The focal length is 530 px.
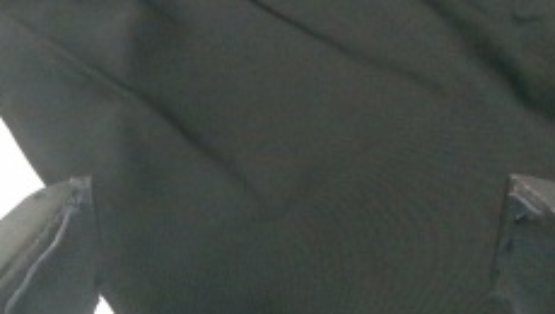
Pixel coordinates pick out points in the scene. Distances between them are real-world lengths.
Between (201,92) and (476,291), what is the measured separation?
11.0 centimetres

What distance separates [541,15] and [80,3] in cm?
19.4

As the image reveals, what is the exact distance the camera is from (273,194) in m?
0.167

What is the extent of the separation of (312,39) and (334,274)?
0.094m

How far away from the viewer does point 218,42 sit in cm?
19.6

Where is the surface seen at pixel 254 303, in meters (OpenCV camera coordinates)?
(-0.007, 0.042, 0.148)

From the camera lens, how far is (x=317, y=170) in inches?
6.89

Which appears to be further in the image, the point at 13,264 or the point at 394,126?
the point at 394,126

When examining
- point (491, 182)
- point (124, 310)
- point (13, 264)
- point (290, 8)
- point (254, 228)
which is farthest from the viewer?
point (290, 8)

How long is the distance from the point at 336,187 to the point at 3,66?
119 millimetres

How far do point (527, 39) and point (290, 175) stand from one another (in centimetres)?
12.8

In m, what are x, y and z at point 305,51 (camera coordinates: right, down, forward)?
(0.010, -0.040, 0.201)

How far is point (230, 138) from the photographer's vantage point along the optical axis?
0.175 metres

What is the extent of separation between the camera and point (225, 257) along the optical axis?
0.502 feet

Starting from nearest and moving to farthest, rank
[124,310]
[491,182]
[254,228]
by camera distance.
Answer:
[124,310]
[254,228]
[491,182]

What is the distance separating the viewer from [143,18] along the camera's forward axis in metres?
0.195

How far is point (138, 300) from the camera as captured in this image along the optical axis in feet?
0.465

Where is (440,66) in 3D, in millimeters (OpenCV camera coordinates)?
(63, -35, 211)

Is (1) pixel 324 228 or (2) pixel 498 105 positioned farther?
(2) pixel 498 105

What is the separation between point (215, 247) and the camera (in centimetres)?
15.4

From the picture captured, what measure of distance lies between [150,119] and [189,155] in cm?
1.9

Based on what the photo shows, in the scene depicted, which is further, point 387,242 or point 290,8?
point 290,8

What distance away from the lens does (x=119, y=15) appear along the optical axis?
19.4 cm
